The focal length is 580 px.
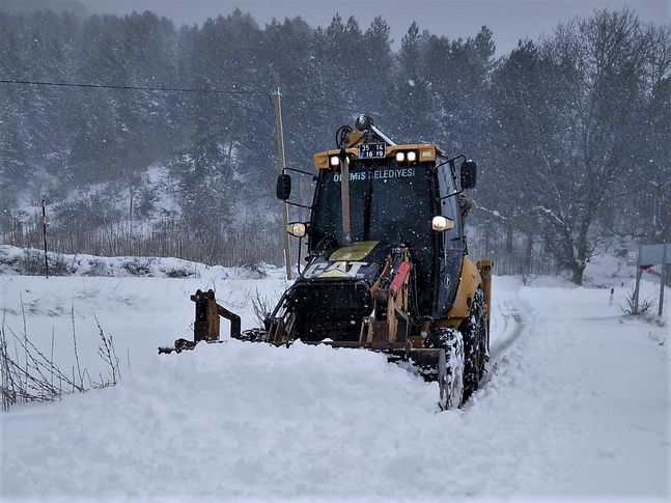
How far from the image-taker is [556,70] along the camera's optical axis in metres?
25.5

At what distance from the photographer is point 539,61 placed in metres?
27.3

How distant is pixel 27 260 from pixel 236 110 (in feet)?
86.9

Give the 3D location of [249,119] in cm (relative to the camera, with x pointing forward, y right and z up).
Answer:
(3588, -530, 811)

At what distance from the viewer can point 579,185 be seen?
2511 cm

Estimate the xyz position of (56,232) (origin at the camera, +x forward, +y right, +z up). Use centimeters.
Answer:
(1683, -806, 54)

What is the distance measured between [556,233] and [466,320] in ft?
68.6

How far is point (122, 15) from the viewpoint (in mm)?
54750

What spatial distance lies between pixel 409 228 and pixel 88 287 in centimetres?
719

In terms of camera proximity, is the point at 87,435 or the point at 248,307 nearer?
the point at 87,435

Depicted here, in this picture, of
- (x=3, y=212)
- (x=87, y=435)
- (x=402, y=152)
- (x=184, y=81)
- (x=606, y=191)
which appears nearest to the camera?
(x=87, y=435)

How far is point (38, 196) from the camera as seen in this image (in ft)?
129

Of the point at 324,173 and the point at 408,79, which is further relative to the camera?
the point at 408,79

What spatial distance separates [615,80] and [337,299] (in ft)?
78.1

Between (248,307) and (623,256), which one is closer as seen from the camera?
(248,307)

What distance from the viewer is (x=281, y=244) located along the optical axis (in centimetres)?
2314

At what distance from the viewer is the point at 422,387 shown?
3885 mm

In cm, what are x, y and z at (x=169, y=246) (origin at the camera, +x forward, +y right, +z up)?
(1569, -447, 14)

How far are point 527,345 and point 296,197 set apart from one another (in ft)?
94.3

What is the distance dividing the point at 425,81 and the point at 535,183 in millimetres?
10707

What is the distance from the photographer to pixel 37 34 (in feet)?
148

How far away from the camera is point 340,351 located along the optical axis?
3959 millimetres

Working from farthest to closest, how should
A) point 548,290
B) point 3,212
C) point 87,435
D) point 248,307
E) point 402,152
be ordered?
1. point 3,212
2. point 548,290
3. point 248,307
4. point 402,152
5. point 87,435
